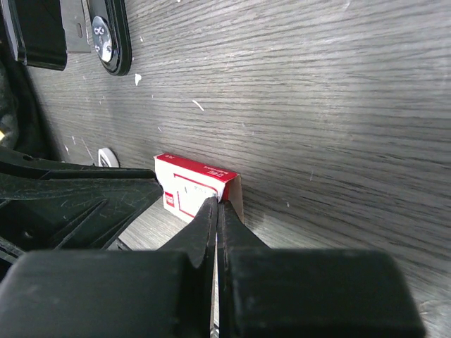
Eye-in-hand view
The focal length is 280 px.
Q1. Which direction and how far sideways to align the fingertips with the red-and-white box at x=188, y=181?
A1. 0.7 in left

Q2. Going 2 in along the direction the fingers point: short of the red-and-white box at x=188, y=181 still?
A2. no

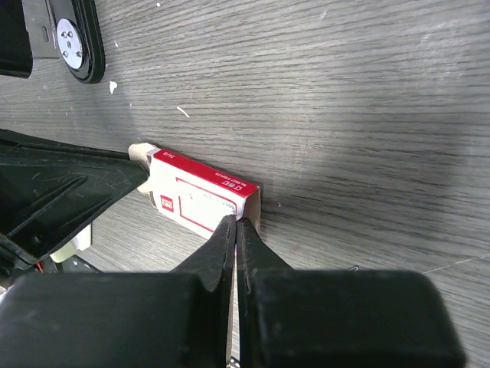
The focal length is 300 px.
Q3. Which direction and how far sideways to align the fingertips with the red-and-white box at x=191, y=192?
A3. 0.9 in left

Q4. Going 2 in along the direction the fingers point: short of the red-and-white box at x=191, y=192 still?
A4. no

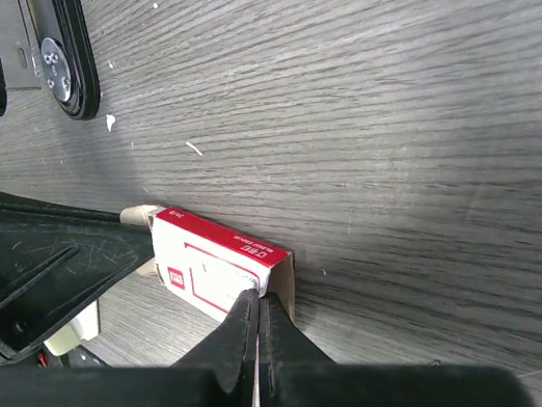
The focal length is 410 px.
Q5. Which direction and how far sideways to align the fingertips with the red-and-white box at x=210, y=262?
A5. 0.7 in left

